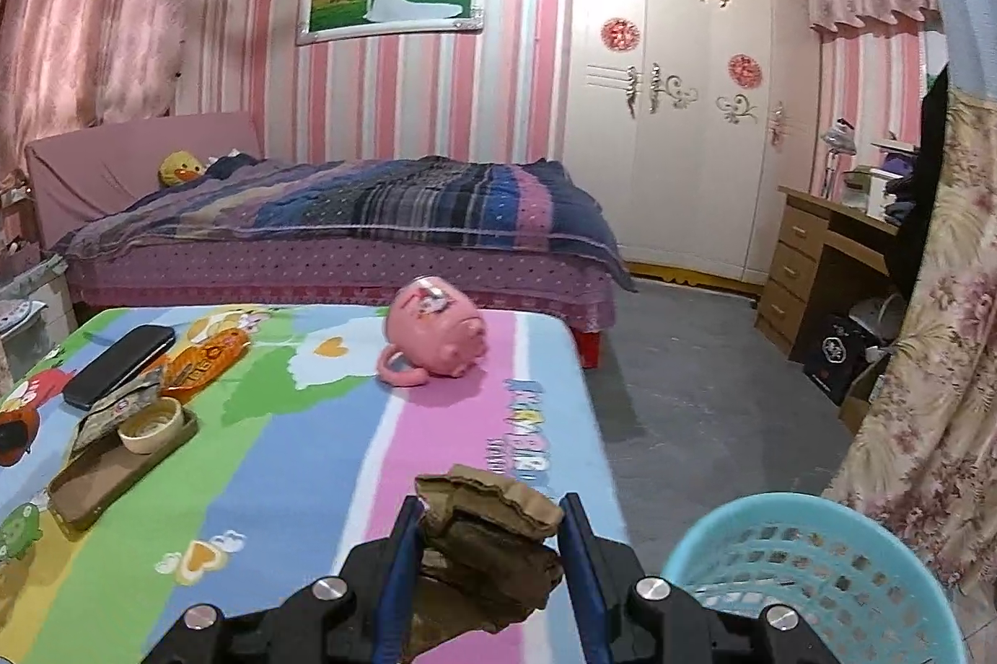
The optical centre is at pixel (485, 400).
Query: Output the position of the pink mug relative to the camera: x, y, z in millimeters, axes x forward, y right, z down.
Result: [366, -46, -51]
